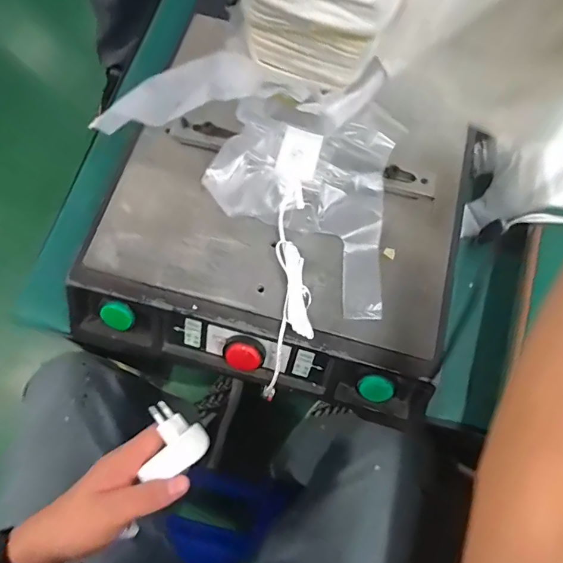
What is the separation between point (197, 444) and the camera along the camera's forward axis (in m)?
0.392

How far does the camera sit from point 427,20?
266mm

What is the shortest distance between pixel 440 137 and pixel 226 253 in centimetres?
29.7

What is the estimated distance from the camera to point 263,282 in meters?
0.429

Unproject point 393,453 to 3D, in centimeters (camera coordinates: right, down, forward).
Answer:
(15.1, 23.2, 57.8)

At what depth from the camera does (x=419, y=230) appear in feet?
1.481

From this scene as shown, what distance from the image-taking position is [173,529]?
1.913 ft

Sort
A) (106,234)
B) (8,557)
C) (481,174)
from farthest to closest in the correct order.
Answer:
1. (481,174)
2. (106,234)
3. (8,557)

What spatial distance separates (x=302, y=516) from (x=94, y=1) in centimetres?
117.2

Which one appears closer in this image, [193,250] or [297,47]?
[297,47]

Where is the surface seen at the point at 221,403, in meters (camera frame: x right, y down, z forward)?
(-0.142, 0.289, 1.013)

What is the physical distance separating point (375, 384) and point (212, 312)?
0.590 feet

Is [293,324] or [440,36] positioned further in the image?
[293,324]

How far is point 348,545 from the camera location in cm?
53.7

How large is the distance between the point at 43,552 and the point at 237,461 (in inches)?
27.74

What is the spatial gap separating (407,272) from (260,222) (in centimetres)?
15.7

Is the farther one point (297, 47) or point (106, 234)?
point (106, 234)

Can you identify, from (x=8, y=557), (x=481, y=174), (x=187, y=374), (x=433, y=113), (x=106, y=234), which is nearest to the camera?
(x=8, y=557)

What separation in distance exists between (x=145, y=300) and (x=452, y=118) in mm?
403

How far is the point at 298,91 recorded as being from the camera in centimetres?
29.8

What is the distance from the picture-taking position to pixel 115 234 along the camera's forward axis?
0.435 meters

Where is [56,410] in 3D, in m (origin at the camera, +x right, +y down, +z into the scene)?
(-0.306, 0.176, 0.581)

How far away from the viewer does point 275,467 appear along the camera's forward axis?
1020 millimetres
